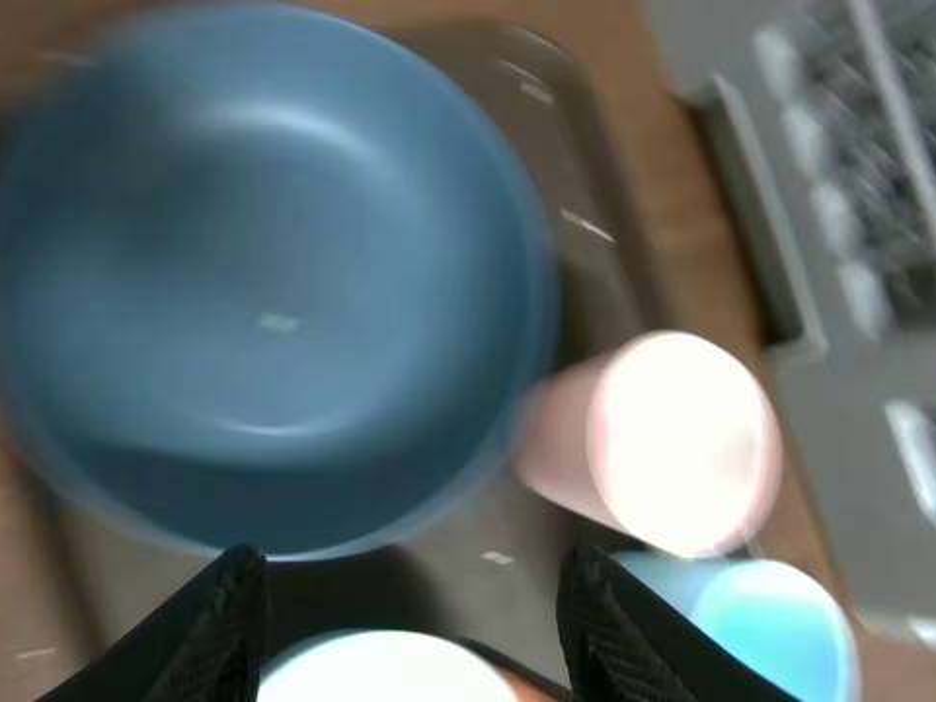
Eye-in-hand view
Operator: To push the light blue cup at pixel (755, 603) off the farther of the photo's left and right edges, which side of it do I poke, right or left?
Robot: right
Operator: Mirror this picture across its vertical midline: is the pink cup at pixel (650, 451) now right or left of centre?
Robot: left
